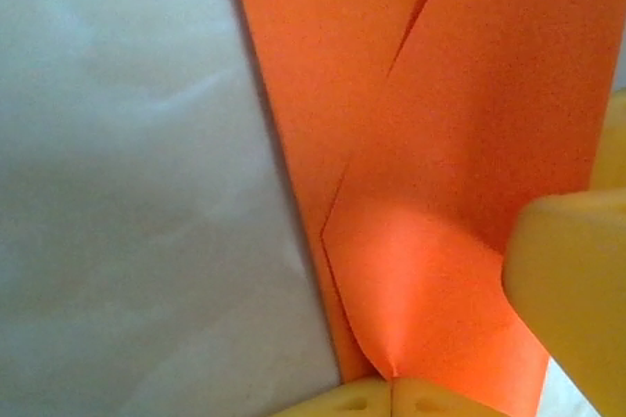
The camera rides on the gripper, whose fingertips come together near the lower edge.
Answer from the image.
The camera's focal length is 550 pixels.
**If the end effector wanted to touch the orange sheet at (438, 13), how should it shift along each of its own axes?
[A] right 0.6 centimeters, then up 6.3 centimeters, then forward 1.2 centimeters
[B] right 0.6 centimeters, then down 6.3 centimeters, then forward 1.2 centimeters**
[A] right 0.6 centimeters, then up 6.3 centimeters, then forward 1.2 centimeters

